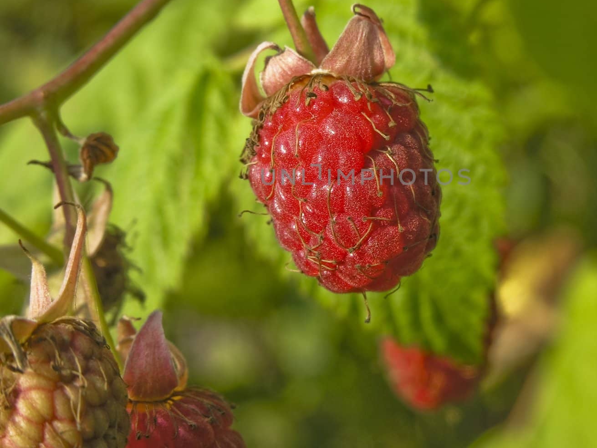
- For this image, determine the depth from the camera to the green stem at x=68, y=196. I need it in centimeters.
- That's 11.2 centimeters.
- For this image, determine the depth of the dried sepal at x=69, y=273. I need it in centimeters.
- That's 10.1 centimeters.
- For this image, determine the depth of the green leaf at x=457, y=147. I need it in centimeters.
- That's 14.5 centimeters.
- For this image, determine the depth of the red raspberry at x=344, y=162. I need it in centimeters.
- That's 10.5 centimeters.
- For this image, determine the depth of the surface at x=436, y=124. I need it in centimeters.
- That's 14.5 centimeters.
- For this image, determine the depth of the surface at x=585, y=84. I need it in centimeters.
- That's 21.4 centimeters.
